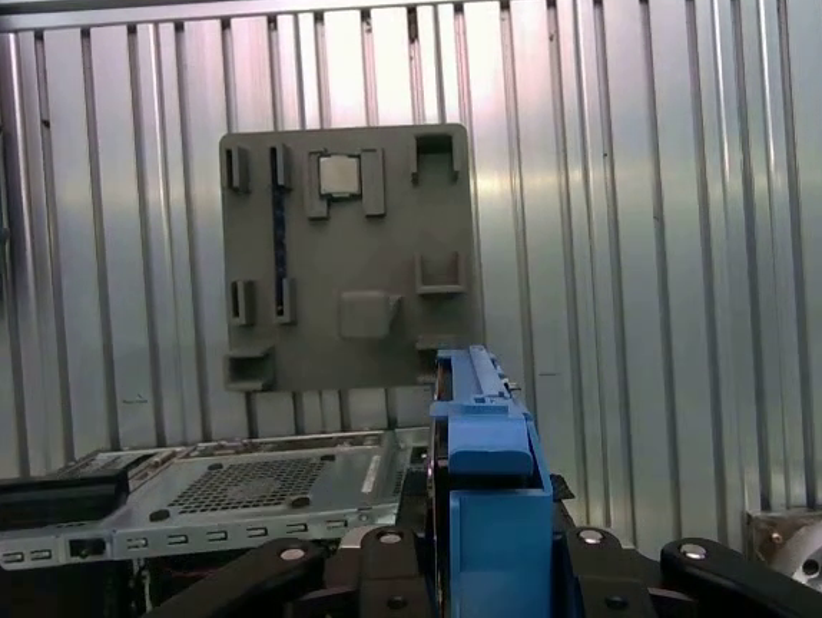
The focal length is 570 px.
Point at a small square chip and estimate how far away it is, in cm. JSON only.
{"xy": [338, 172], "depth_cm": 46.8}
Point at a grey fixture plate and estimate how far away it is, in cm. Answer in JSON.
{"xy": [377, 237], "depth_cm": 47.8}
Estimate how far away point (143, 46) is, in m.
0.480
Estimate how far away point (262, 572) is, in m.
0.099
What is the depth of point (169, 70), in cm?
48.2
